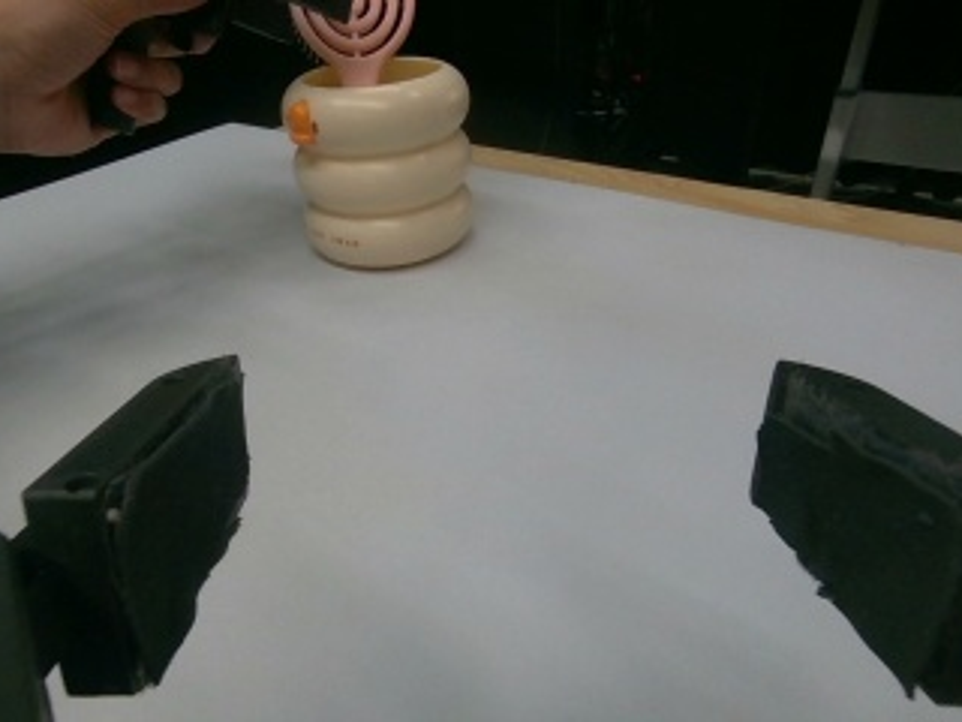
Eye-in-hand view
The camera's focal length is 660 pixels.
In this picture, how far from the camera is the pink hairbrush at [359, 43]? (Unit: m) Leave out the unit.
0.346
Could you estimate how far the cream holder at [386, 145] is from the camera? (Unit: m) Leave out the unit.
0.331
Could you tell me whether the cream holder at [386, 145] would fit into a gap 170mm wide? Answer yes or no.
yes
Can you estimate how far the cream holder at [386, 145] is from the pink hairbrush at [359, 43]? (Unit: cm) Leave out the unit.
6.3
